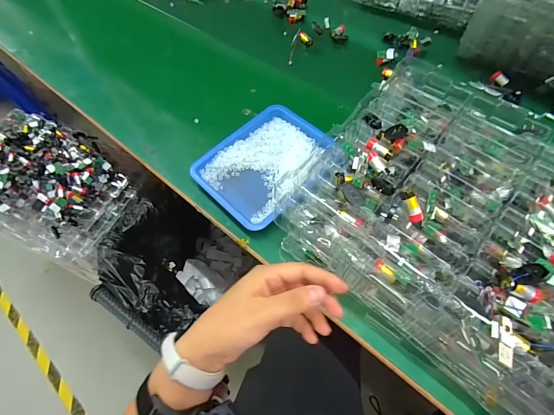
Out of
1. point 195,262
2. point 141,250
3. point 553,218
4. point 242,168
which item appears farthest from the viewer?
point 195,262

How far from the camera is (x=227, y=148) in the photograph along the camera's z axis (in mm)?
542

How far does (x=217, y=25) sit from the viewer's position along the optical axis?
0.785 metres

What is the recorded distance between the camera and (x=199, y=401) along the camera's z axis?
300 millimetres

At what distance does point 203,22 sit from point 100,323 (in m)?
1.371

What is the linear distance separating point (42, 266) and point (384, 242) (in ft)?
5.029

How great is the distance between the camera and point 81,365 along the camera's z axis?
4.505 ft

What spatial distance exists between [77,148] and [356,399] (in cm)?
86.9

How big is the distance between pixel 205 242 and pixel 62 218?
1.309 feet

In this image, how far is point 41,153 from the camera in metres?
0.808

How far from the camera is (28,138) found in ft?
2.757

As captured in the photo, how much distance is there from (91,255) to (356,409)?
0.662 m

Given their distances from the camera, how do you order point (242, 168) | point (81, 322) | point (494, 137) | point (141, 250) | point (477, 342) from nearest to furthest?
point (477, 342) → point (494, 137) → point (242, 168) → point (141, 250) → point (81, 322)

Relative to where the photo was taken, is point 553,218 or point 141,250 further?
point 141,250

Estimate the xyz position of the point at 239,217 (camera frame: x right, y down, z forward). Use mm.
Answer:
(-57, 15, 472)

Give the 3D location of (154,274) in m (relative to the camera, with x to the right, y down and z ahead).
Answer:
(-0.280, 0.152, 0.697)

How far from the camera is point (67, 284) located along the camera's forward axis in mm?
1385

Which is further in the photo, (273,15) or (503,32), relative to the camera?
(273,15)

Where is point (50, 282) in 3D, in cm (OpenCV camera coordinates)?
(-100.3, 33.3, 135.5)

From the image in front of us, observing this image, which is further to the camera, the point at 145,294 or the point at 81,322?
the point at 81,322

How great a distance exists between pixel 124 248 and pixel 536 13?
92.0 cm

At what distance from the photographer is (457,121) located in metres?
0.433

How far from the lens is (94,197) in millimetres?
754
